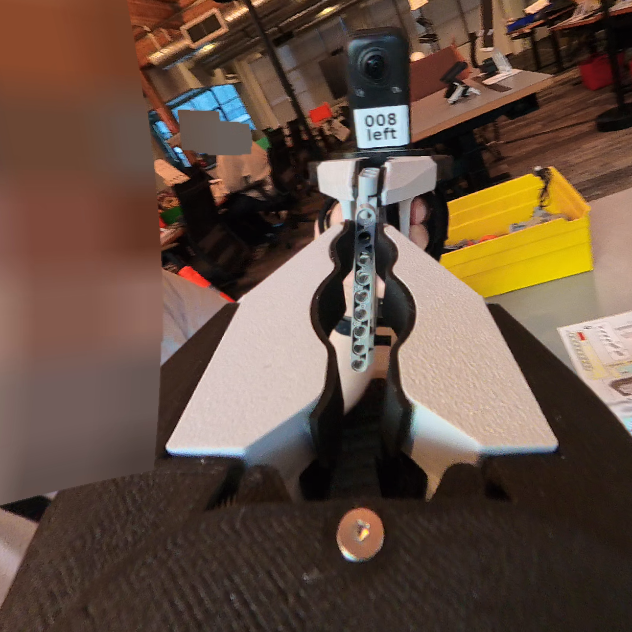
* **the light grey perforated beam at pixel (363, 298) distance to camera:** 5.8 inches.
* **camera range to pixel (416, 387):** 2.9 inches.
* **pixel (299, 591) or pixel (483, 338) nearer camera:** Pixel (299, 591).
* **pixel (274, 230)/pixel (321, 479) farther from lens:** Pixel (274, 230).
* **farther-by pixel (553, 132) vs pixel (318, 324):** 115.7 inches.
* **straight-line distance pixel (553, 132) to the light grey perforated beam at pixel (363, 298):** 153.7 inches.
